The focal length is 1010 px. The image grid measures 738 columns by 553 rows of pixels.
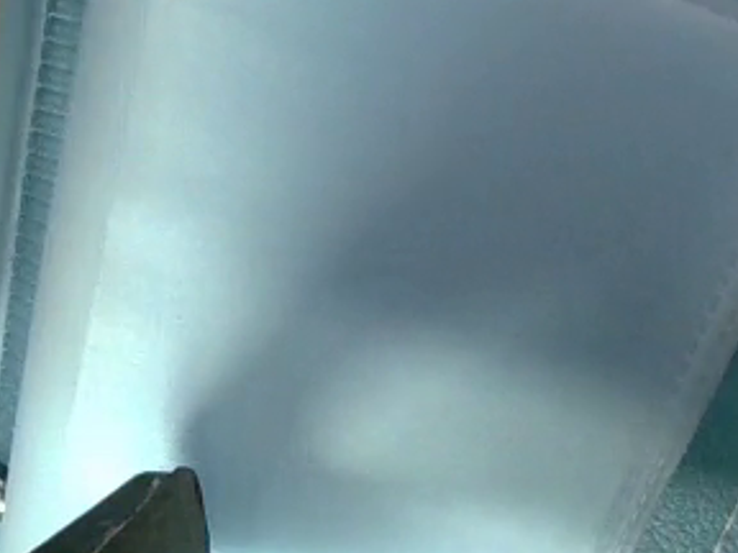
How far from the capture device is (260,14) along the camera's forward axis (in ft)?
0.286

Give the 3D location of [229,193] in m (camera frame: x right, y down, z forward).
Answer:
(-0.013, -0.008, 0.095)

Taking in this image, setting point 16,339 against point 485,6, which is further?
point 16,339

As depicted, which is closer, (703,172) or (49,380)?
(703,172)

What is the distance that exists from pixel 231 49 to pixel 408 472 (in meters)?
0.044

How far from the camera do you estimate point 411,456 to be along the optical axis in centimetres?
10.0

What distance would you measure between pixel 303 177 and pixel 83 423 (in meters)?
0.041

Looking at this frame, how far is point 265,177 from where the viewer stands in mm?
93

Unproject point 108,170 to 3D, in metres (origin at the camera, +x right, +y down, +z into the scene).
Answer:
(-0.025, -0.010, 0.100)

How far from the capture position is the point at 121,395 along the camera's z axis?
11.0 cm

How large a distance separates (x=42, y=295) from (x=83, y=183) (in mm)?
15

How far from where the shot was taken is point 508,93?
8.2 centimetres

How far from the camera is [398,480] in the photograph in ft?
0.333

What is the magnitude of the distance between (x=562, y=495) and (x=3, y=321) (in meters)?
0.062

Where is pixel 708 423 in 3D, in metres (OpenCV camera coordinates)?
(0.031, 0.013, 0.090)

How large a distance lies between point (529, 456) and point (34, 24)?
0.201 ft

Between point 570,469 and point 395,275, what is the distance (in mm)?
25

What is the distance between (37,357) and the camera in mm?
113

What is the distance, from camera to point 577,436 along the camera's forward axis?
9.4 cm

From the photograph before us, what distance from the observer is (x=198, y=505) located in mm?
99

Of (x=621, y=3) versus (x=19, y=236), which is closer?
(x=621, y=3)
